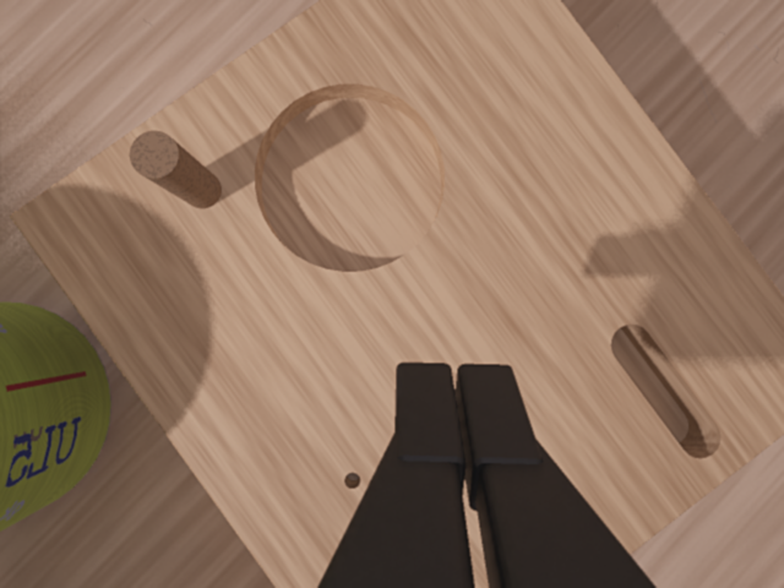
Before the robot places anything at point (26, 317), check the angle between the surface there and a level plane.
90°
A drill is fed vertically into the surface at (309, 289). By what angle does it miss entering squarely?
0°
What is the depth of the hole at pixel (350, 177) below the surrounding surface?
1 cm
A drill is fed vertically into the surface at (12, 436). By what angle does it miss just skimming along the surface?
0°
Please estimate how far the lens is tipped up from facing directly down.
3°
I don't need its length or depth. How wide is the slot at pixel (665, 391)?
1 cm
